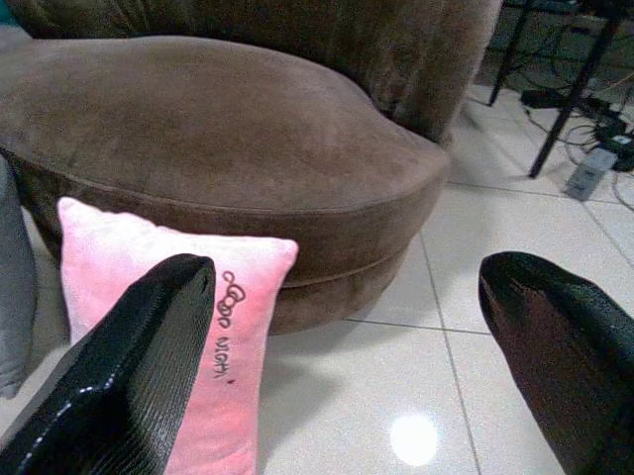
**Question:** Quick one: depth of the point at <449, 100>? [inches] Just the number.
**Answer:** 23.5

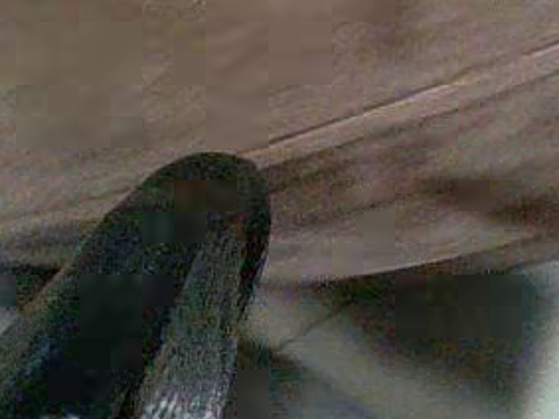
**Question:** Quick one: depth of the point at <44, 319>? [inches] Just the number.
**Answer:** 2.7

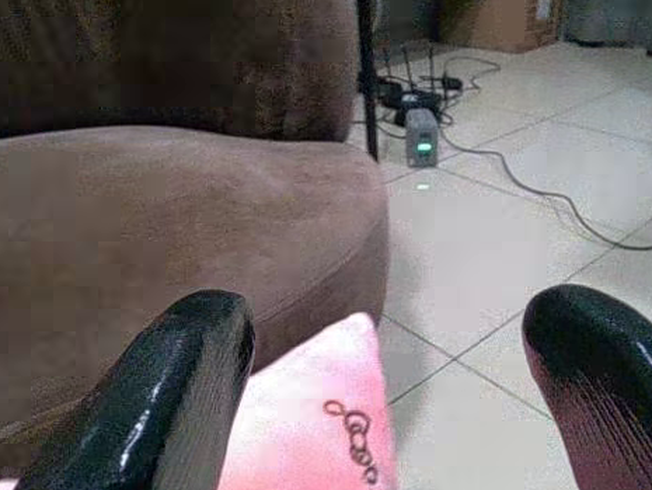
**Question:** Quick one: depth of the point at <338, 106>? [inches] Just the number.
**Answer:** 26.7

